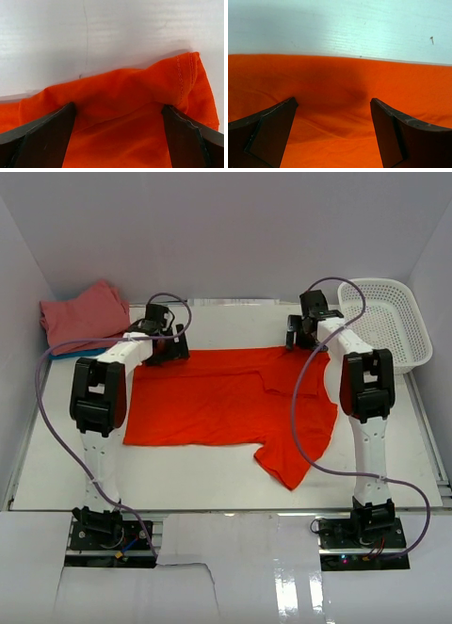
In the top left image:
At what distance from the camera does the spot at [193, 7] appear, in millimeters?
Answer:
122 mm
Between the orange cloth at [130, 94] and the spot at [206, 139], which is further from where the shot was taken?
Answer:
the orange cloth at [130, 94]
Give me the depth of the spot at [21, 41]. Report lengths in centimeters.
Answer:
14.0 cm
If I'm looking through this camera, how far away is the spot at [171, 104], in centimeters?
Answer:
13.2 cm
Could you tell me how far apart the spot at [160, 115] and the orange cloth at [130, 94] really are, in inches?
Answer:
1.2 in
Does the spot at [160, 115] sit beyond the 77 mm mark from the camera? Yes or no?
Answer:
yes
